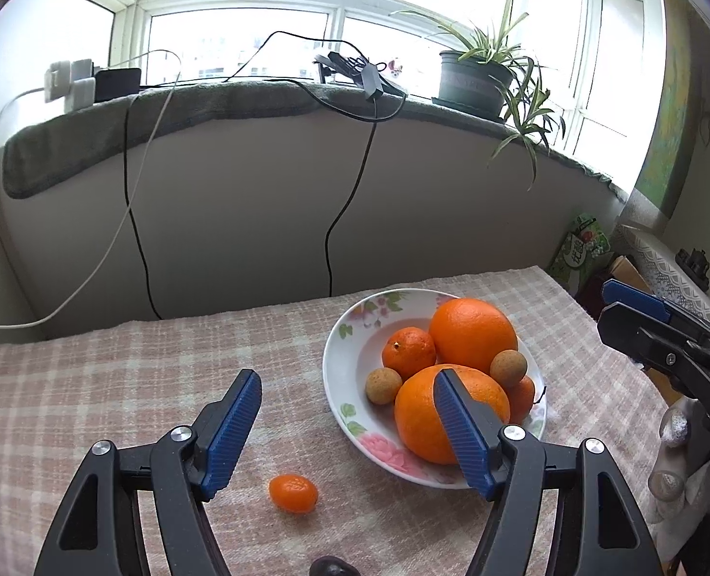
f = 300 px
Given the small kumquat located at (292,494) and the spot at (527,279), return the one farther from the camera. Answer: That's the spot at (527,279).
